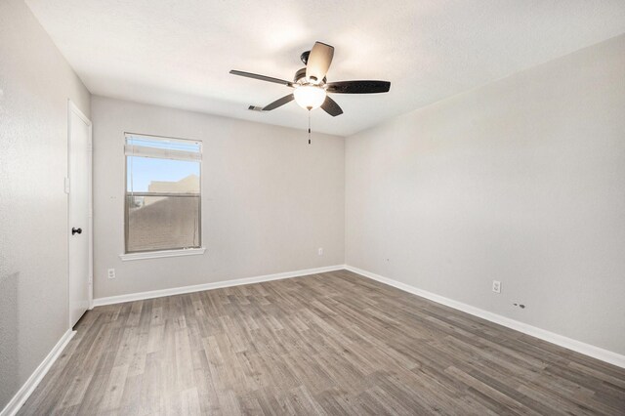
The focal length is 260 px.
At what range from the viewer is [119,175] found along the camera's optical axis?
3.38 m

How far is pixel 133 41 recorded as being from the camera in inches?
84.6

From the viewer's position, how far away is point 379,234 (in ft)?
14.3

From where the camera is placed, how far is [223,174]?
4.02m

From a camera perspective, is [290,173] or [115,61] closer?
[115,61]

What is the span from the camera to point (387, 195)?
4.21 meters

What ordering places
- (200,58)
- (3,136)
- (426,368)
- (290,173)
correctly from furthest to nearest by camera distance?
(290,173), (200,58), (426,368), (3,136)

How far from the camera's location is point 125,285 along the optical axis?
341 cm

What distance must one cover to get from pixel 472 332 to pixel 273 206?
3152 mm

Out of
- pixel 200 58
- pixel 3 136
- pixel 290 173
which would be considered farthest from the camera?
pixel 290 173

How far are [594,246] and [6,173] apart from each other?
421cm

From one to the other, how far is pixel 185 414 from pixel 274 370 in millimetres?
640

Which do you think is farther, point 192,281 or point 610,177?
point 192,281

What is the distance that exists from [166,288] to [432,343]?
3342 mm

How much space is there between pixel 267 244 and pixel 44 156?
2885 millimetres

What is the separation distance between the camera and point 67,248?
2.44 meters

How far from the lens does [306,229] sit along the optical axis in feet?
15.7

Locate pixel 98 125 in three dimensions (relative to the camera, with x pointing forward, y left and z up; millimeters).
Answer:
(3254, 2638, 1015)

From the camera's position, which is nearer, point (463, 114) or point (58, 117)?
point (58, 117)

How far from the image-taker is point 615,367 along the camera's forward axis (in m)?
2.04

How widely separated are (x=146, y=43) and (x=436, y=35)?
2.32 metres

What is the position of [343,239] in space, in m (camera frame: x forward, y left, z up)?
(5.17, -0.60, -0.62)

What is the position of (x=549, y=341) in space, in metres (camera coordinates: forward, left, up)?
(2.42, -2.17, -1.22)
